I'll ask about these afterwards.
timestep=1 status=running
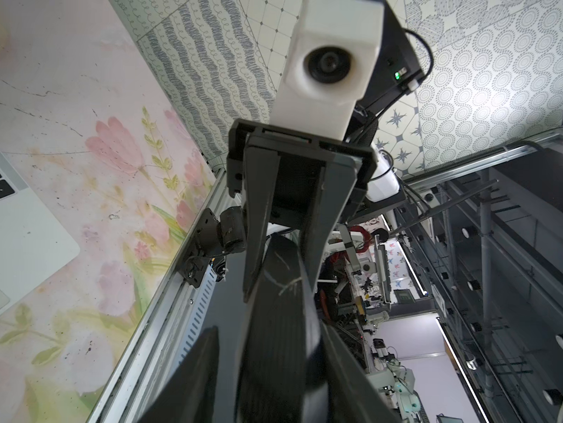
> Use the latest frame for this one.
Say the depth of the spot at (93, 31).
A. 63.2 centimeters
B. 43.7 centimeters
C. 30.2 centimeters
B
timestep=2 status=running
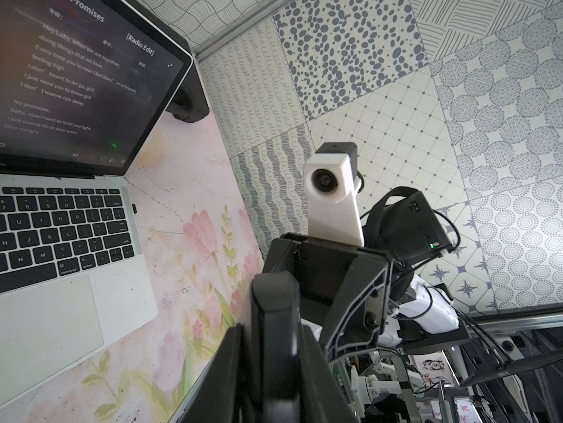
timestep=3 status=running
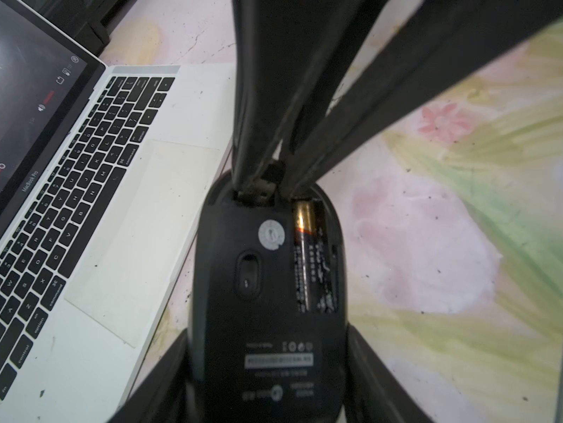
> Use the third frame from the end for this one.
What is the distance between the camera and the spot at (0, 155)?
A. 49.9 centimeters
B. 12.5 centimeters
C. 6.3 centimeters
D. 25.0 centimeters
D
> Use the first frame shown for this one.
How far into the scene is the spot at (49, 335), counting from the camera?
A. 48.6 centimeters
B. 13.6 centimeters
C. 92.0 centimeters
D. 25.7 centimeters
D
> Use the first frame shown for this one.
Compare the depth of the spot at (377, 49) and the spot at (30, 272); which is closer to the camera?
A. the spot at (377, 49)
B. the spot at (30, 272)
A
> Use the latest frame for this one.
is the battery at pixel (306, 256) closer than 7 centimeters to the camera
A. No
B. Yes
A
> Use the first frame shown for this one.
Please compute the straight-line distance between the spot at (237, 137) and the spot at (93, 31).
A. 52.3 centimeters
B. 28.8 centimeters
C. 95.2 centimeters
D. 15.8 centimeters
A
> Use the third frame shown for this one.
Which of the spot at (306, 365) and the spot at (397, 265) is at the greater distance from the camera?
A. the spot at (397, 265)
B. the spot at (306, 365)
A
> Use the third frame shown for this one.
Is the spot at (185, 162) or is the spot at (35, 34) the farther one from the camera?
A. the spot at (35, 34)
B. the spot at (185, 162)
A
